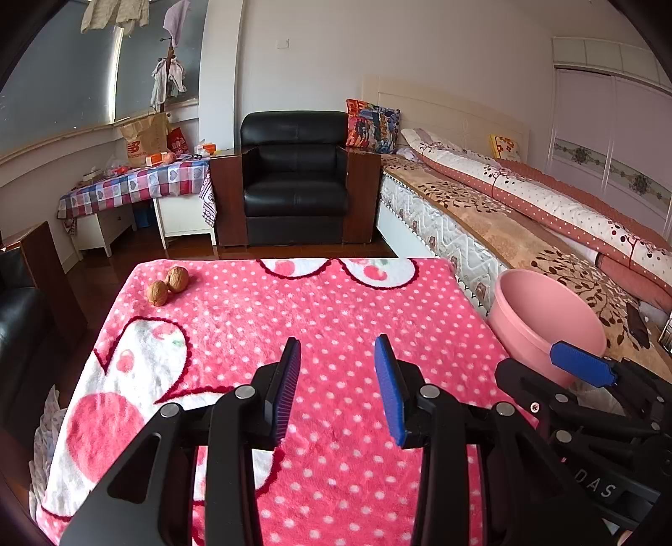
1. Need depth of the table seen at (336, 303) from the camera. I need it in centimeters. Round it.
About 33 cm.
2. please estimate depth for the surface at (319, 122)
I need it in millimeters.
About 1554 mm.
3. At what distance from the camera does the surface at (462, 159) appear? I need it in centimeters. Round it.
The depth is 104 cm.
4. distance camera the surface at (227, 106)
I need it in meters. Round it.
It's about 1.45 m away.
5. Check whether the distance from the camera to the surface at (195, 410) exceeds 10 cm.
No
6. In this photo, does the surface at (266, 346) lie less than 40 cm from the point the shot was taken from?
Yes
